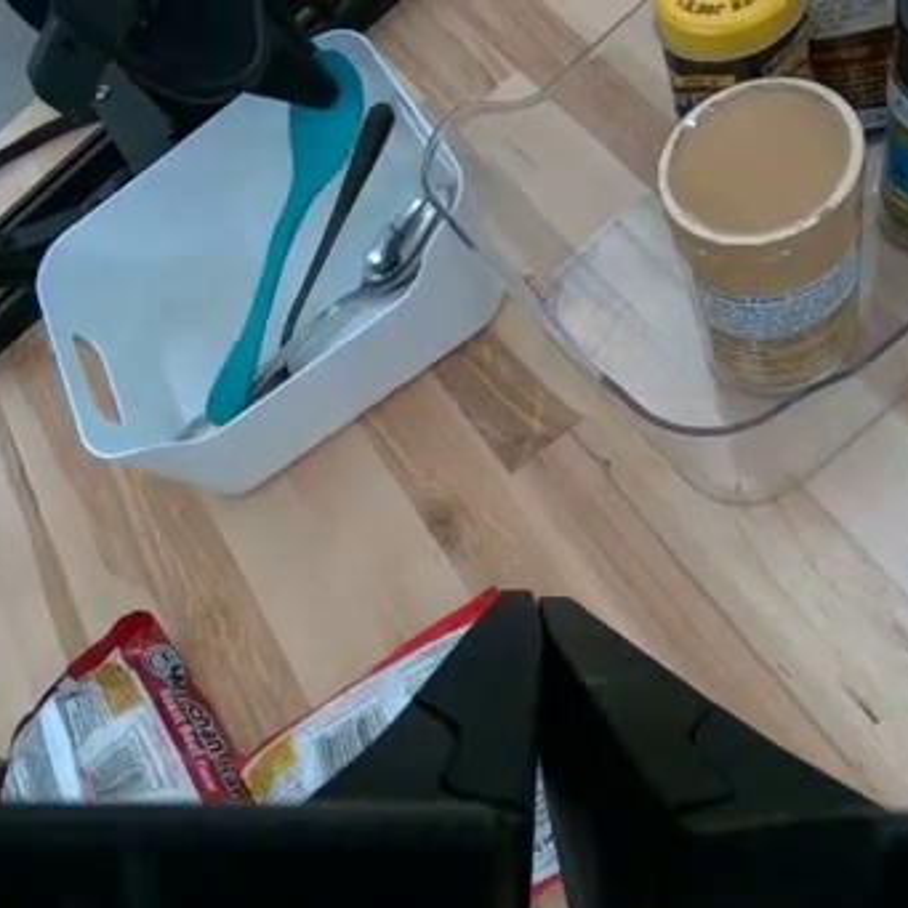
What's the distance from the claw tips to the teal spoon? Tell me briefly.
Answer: The gap is 37.6cm.
